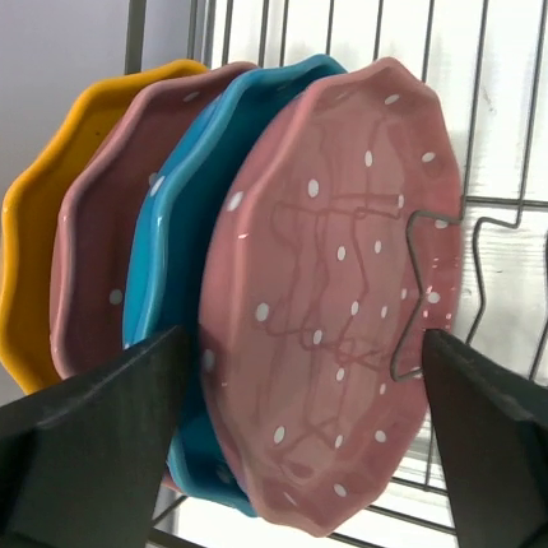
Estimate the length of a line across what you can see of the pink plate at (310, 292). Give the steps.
Real span ≈ 17.2 cm
Edge pixels: (263, 516), (396, 61)
Span in the image = √((396 − 263)² + (516 − 61)²) = 474 px
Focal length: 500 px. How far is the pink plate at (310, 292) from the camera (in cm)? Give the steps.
Depth = focal length × real span ÷ span in the image = 500 × 17.2 ÷ 474 = 18.1 cm
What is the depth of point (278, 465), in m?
0.170
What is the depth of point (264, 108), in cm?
17.1
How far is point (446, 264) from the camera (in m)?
0.276
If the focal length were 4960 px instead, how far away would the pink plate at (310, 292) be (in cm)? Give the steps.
Depth = focal length × real span ÷ span in the image = 4960 × 17.2 ÷ 474 = 180.0 cm
